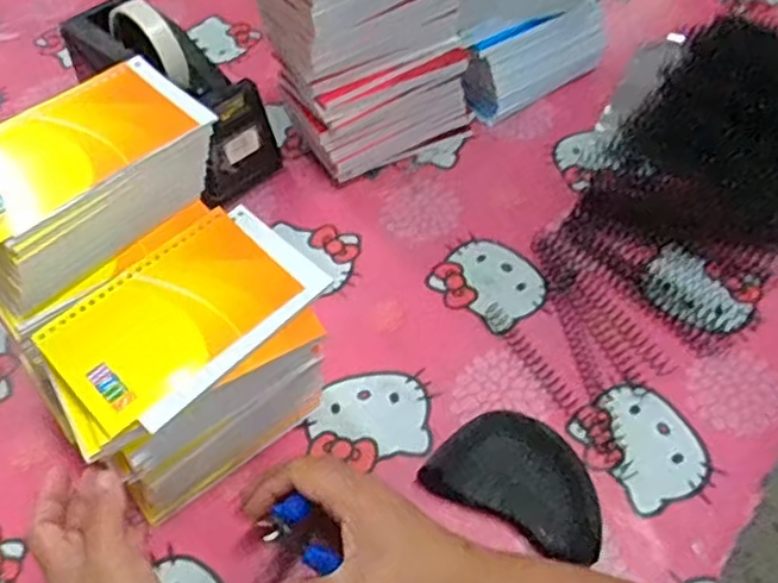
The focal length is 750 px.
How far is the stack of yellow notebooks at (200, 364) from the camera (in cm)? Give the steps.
Edge pixels: (83, 459), (315, 262)
Real size ≈ 18.1 cm
Size in pixels = sqrt((315 - 83)^2 + (459 - 262)^2) = 304 px
Distance from the camera = focal length * real size / size in pixels = 750 * 18.1 / 304 = 44.7 cm
